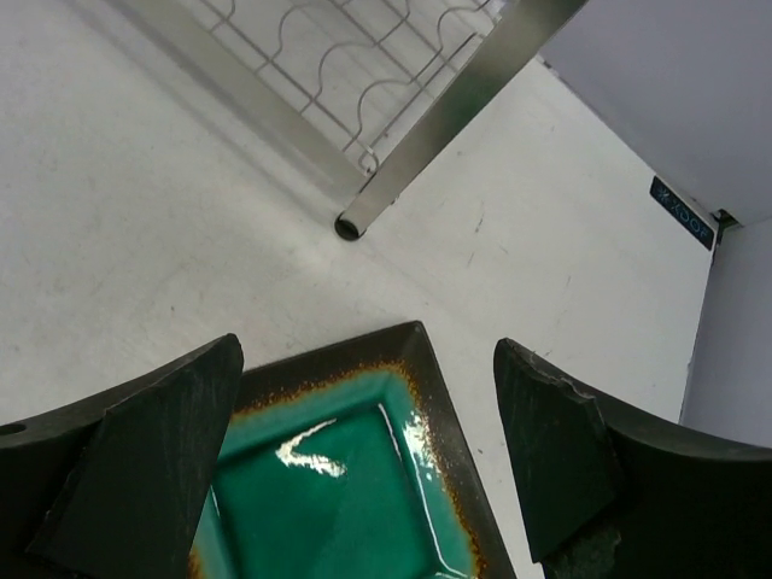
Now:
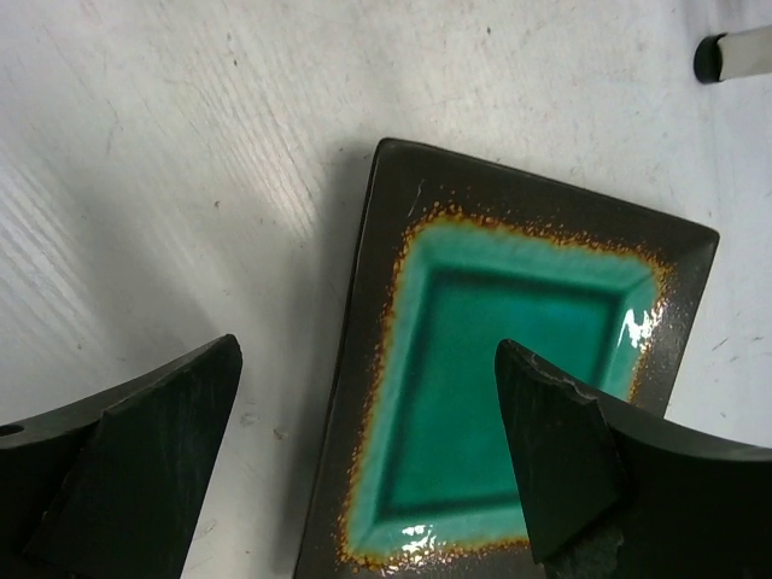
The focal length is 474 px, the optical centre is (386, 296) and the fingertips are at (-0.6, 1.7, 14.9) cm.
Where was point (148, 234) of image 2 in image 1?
out of view
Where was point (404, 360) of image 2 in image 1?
[217, 542]
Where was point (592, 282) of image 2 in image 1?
[345, 404]
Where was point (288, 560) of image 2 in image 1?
out of view
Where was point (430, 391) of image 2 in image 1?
[254, 551]
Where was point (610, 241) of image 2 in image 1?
[333, 374]
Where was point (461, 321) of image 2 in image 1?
[249, 489]
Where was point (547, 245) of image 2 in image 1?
[283, 404]
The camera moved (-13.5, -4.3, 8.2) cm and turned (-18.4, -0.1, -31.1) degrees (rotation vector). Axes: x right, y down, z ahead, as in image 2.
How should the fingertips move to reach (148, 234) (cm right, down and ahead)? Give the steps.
Match in image 1: out of view, so can't triangulate
Estimated depth ~ 15.8 cm
Right of the camera = (x - centre x) * depth / focal length = (148 - 386) * 15.8 / 474 = -7.9 cm
Down from the camera = (y - centre y) * depth / focal length = (234 - 296) * 15.8 / 474 = -2.1 cm
From the fingertips = (right, down, depth) - fingertips = (-7.9, -2.1, 15.8) - (-0.6, 1.7, 14.9) = (-7.3, -3.8, 0.9) cm
Between the fingers? no
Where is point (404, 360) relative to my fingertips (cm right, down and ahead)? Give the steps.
Match in image 1: (217, 542)
Lens distortion: small
Without the rotation = (217, 542) rotated by (18.4, 0.1, 31.1) degrees = (173, 269)
Shift in x = 173 - 404 = -231 px
Pixels from centre = 173 - 386 = -213 px
Depth = (focal length * move right - pixels from centre * move ahead) / shift = (474 * (-13.5) - (-213) * 8.2) / (-231) = (-6399 - (-1746.6)) / (-231) = -4652.4 / (-231) = 20.1 cm
Right of the camera = (x - centre x) * depth / focal length = (404 - 386) * 20.1 / 474 = 0.8 cm
Down from the camera = (y - centre y) * depth / focal length = (360 - 296) * 20.1 / 474 = 2.7 cm
From the fingertips = (right, down, depth) - fingertips = (0.8, 2.7, 20.1) - (-0.6, 1.7, 14.9) = (1.4, 1.0, 5.2) cm
Between the fingers? no
